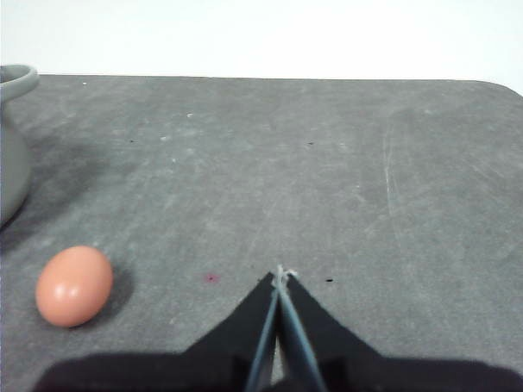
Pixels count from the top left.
Along the camera's viewing axis, the egg is 9 inches out.
The left/right displacement of the egg relative to the tool tip is 5 inches left.
